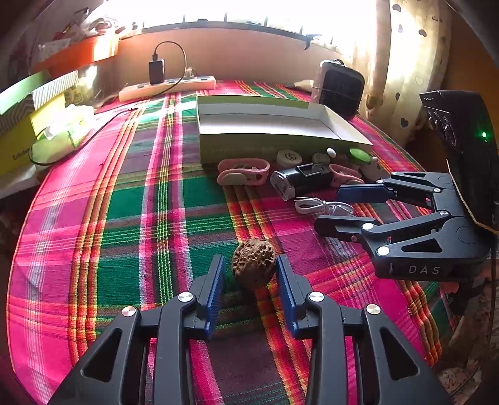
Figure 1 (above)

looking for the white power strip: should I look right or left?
left
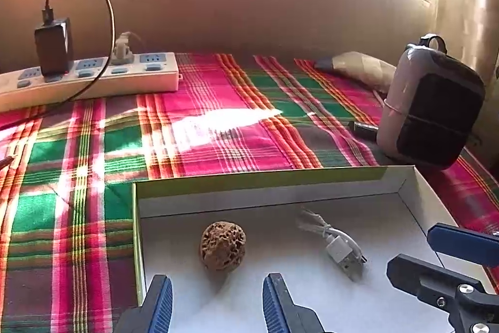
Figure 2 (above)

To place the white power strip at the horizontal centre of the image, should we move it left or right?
right
